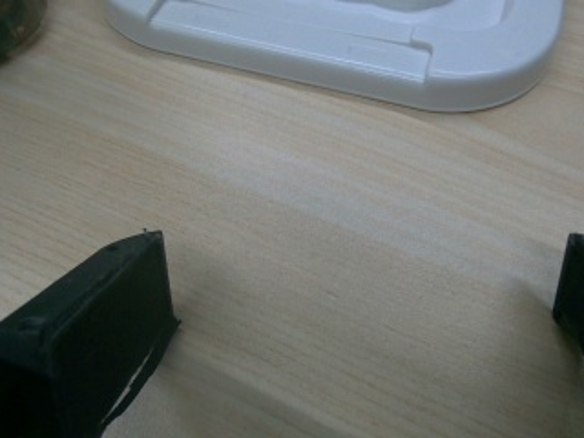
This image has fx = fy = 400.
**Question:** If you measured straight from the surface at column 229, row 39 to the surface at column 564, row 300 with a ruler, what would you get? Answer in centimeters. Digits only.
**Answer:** 11.9

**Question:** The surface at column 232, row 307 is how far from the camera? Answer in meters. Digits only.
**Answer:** 0.099

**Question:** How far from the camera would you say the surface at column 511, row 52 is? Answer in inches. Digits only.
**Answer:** 4.5

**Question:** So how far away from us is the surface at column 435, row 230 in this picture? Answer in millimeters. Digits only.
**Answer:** 104

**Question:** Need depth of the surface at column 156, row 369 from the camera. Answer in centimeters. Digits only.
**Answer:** 9.4

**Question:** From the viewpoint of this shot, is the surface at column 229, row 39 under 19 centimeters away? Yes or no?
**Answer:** Yes.

